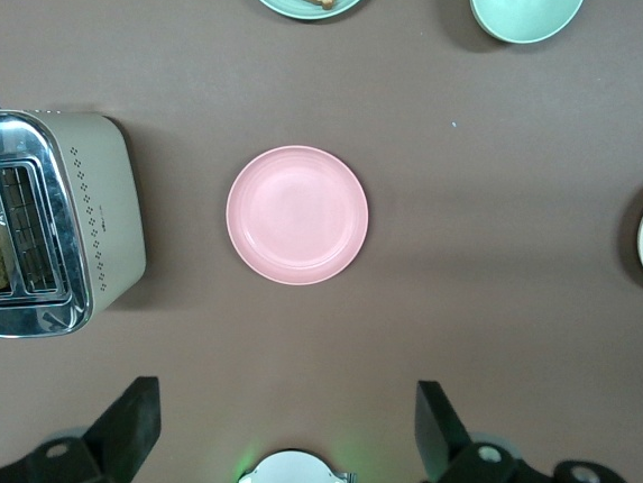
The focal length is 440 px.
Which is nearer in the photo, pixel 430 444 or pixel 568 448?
pixel 430 444

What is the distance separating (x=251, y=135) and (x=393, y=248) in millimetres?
259

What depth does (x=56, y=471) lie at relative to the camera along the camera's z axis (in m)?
0.10

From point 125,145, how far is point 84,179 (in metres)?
0.12

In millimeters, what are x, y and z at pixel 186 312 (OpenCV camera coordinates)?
(-208, 110, 670)

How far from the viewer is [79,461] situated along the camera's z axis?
0.339 feet

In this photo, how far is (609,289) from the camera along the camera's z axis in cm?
64.6

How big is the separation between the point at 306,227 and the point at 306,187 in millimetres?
58

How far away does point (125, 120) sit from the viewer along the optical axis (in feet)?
1.97

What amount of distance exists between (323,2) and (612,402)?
73.6 cm

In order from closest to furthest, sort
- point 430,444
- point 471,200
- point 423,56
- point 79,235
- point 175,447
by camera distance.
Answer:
point 430,444
point 79,235
point 423,56
point 471,200
point 175,447

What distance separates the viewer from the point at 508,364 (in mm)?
679

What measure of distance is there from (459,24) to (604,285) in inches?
16.96

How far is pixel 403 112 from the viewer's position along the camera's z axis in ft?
1.95

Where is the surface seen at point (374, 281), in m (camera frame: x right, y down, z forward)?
(0.079, 0.059, 0.652)

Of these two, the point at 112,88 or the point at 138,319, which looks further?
the point at 138,319

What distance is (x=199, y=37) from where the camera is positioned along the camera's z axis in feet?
1.88

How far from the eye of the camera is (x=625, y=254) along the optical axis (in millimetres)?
633

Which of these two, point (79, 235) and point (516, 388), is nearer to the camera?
point (79, 235)

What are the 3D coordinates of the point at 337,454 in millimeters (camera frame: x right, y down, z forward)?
(26, 356, 726)

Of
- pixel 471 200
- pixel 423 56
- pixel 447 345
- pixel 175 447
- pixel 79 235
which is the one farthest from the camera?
pixel 175 447

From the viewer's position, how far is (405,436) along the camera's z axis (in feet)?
2.35

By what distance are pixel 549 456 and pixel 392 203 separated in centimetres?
50.0
